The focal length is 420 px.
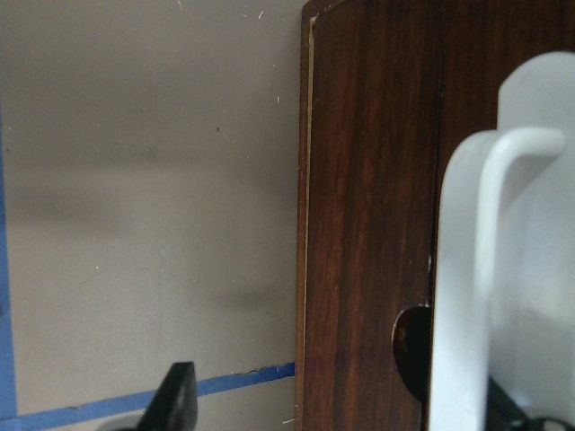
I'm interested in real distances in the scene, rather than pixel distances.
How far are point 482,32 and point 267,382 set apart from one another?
228mm

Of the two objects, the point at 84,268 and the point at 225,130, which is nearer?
the point at 84,268

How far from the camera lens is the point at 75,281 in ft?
0.70

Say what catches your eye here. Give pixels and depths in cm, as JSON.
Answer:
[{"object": "handle", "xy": [488, 215], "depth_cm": 10.2}]

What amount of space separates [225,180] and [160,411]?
14.9cm

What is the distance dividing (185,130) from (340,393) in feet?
0.55

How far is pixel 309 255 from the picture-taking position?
25.2 cm

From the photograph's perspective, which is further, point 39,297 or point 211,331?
point 211,331

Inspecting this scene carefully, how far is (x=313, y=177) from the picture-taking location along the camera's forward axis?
0.24 metres

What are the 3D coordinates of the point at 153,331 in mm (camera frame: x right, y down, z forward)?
(-78, 67, 233)

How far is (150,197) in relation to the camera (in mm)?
225

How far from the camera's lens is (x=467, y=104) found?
0.480 feet

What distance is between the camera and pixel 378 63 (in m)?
0.19

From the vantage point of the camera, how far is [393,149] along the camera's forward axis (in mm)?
181

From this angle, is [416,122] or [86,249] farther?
[86,249]

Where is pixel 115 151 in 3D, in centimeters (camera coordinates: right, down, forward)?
(-9.2, -3.2, 21.5)

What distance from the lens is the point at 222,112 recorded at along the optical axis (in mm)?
238

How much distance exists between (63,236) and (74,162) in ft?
0.12
